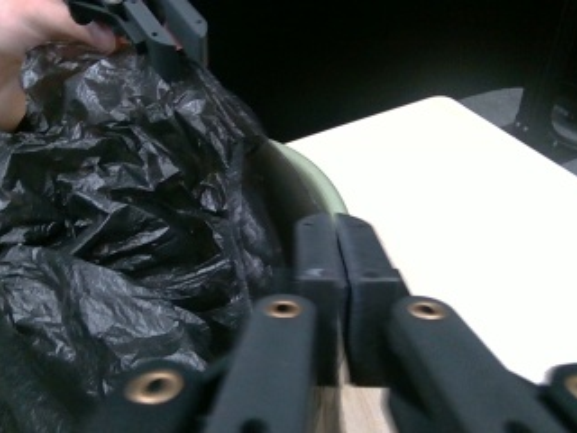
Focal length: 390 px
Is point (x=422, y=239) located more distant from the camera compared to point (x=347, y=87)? No.
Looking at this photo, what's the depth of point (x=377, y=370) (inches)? 3.1 inches.
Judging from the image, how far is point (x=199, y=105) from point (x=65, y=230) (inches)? 3.7 inches.
